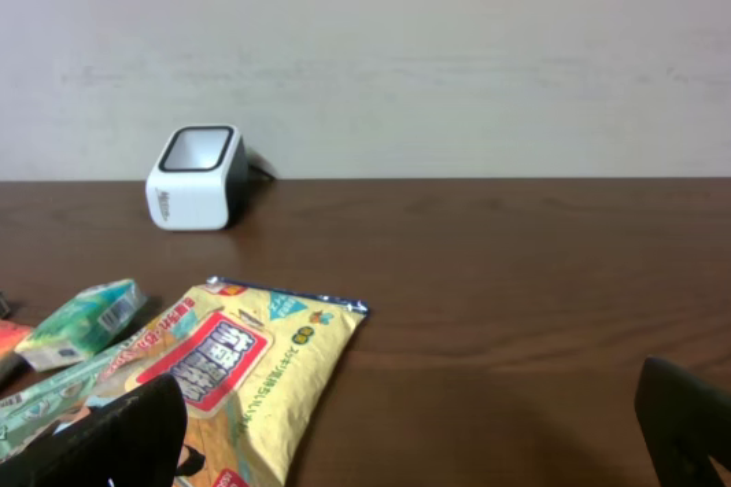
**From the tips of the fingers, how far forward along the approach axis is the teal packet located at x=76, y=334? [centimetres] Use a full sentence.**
The fingertips would draw level with the teal packet located at x=76, y=334 after a forward move of 17.8 cm.

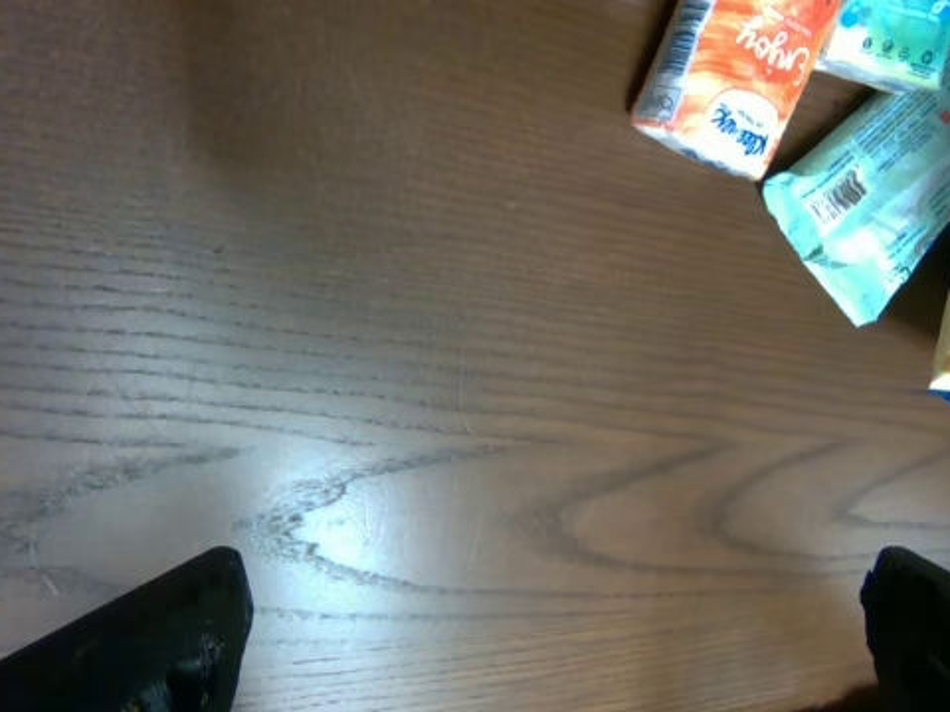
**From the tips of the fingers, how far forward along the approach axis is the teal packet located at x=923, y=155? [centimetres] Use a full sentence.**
The fingertips would draw level with the teal packet located at x=923, y=155 after a forward move of 20.7 cm.

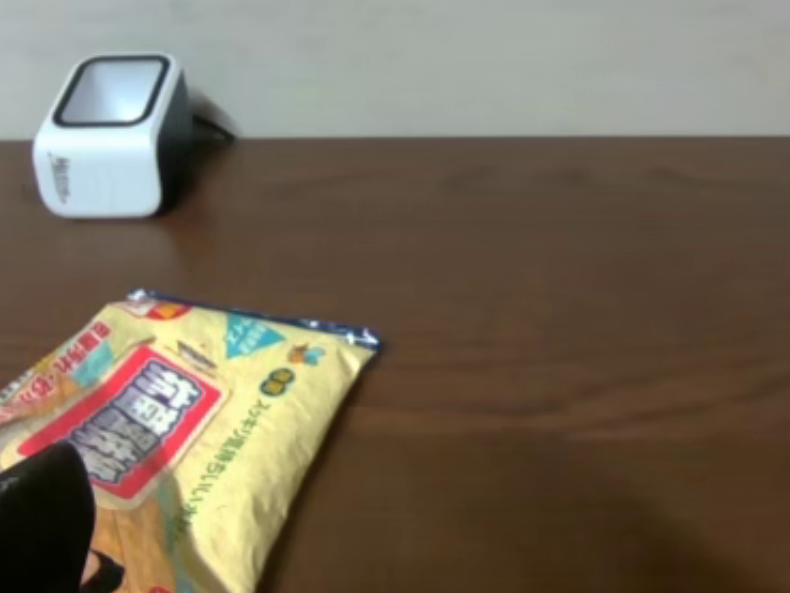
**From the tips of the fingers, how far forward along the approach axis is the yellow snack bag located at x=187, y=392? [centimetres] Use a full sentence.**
The fingertips would draw level with the yellow snack bag located at x=187, y=392 after a forward move of 16.6 cm.

